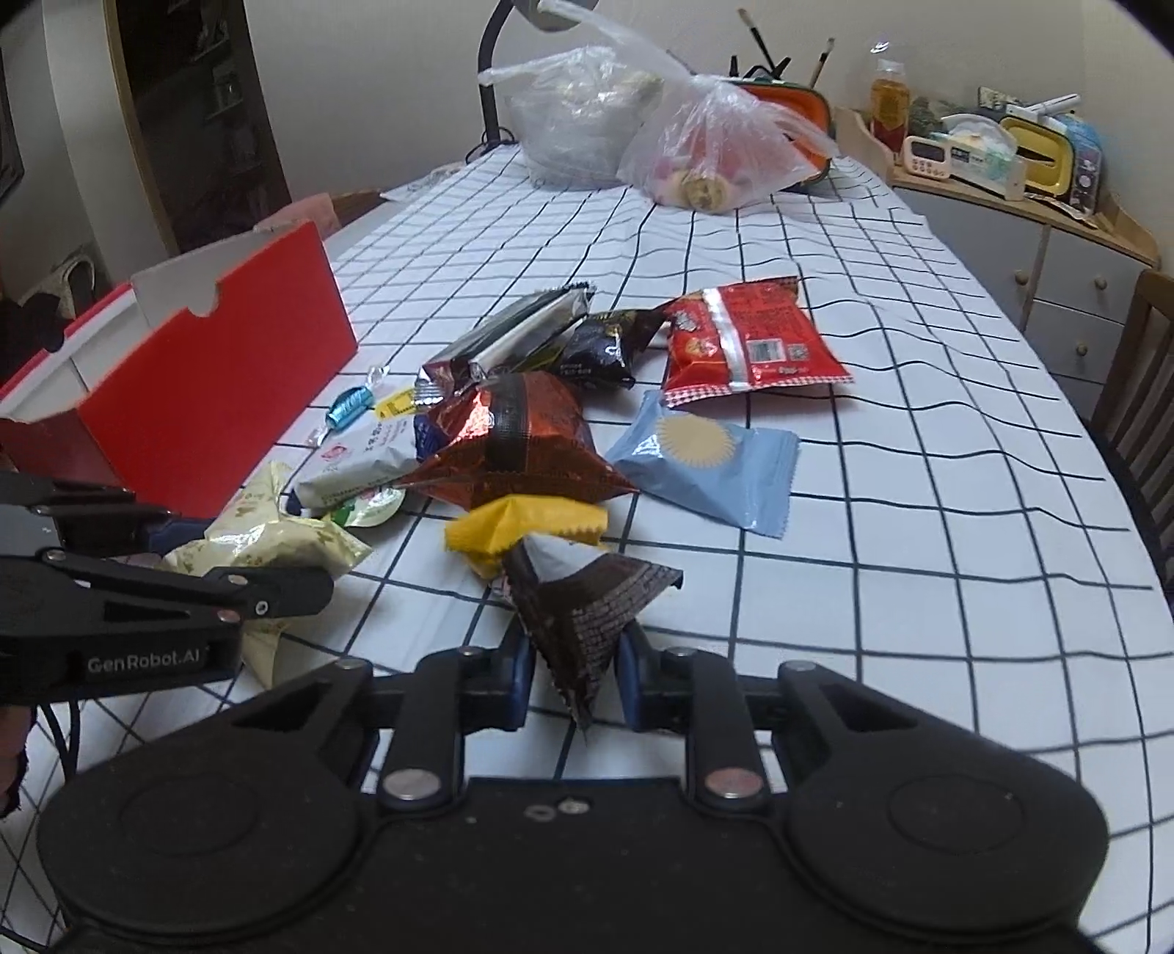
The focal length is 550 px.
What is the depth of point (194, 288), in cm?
36.3
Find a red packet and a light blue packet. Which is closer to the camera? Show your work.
Red packet: pixel (748, 345), depth ≈ 27.2 cm
Light blue packet: pixel (705, 463), depth ≈ 22.5 cm
Comparison: 22.5 < 27.2
Closer: light blue packet
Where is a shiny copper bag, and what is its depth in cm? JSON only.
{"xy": [513, 439], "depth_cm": 20.0}
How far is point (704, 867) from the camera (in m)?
0.044
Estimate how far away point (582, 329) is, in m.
0.293
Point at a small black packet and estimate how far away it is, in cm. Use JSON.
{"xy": [602, 353], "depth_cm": 27.7}
